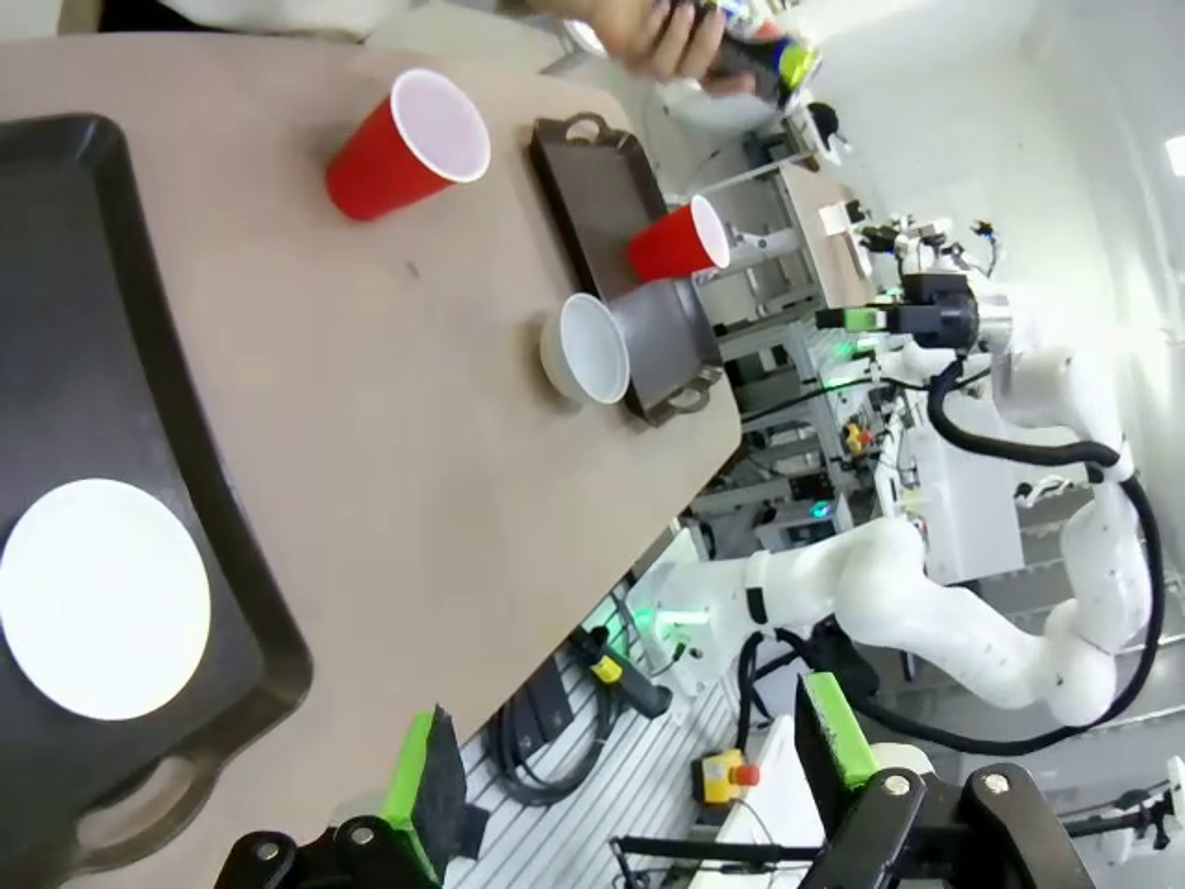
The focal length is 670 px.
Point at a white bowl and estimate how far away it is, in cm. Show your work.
Position in the image: (582, 347)
Edges: (585, 295), (585, 402)
Size in the image = 402 - 295 = 107 px
Actual size ≈ 11.5 cm
Depth = focal length × actual size / size in the image = 670 × 11.5 / 107 = 72.0 cm
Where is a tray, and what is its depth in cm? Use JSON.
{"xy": [595, 171], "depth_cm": 82.4}
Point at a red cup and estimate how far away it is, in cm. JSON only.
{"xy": [389, 156], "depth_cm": 44.5}
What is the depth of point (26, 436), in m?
0.273
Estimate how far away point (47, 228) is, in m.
0.292
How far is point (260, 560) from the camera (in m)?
0.371
